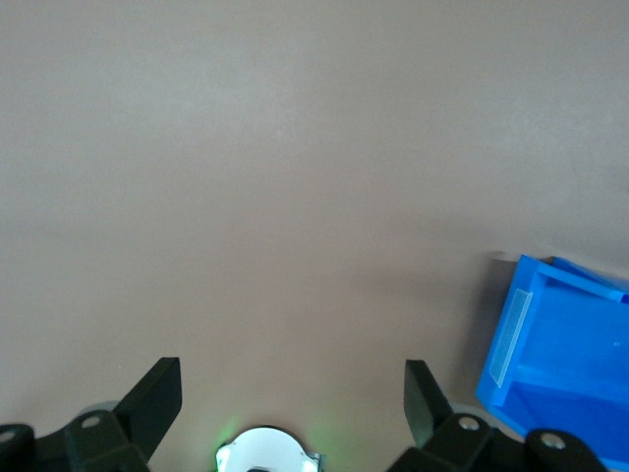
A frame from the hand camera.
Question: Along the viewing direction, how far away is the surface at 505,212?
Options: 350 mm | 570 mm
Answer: 570 mm

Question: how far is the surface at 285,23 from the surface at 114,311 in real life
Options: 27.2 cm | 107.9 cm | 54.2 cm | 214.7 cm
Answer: 54.2 cm

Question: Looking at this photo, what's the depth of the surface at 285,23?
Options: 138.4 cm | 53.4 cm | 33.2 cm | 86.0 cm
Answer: 53.4 cm

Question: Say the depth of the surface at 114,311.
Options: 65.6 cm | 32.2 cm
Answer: 65.6 cm

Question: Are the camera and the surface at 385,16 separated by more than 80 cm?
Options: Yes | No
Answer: No

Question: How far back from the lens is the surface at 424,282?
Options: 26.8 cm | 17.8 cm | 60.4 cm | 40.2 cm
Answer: 60.4 cm

